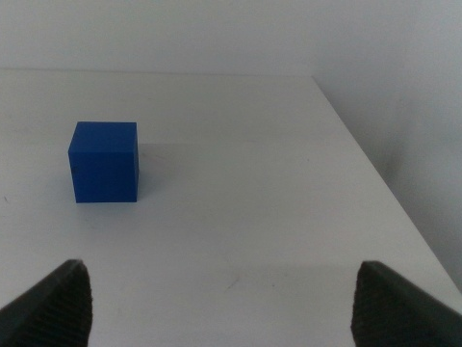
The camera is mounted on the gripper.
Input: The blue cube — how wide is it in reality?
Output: 5.5 centimeters
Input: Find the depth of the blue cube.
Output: 35.6 centimeters
